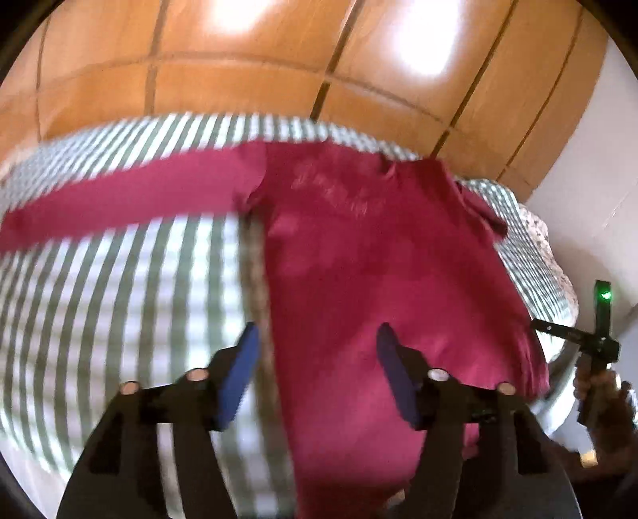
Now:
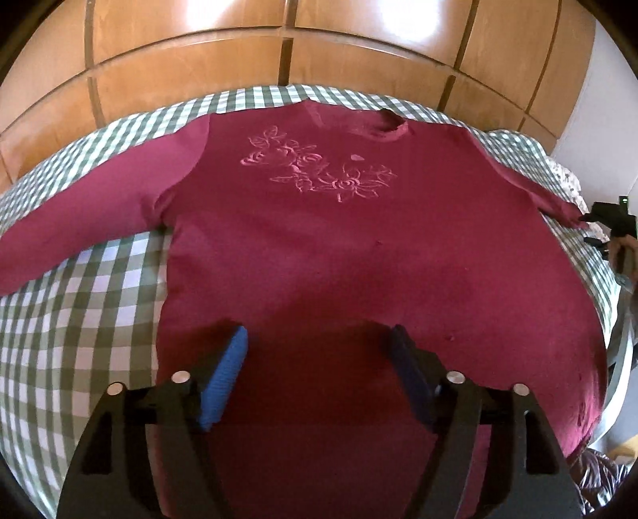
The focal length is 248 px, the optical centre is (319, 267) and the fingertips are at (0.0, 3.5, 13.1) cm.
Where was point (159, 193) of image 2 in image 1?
[248, 194]
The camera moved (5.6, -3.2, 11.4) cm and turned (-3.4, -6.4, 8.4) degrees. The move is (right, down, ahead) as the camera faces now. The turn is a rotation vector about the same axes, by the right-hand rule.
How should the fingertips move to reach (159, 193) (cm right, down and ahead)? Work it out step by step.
In image 1: (248, 194)
Lens distortion: too large to triangulate
Depth: about 14.9 cm
Right of the camera: about -11.8 cm
Down from the camera: about -5.4 cm
Offset = (right, down, depth) - fingertips = (-11.8, -5.4, 14.9) - (0.0, 3.5, 13.1) = (-11.8, -8.9, 1.8) cm
Would closing now pinch that exact spot? no
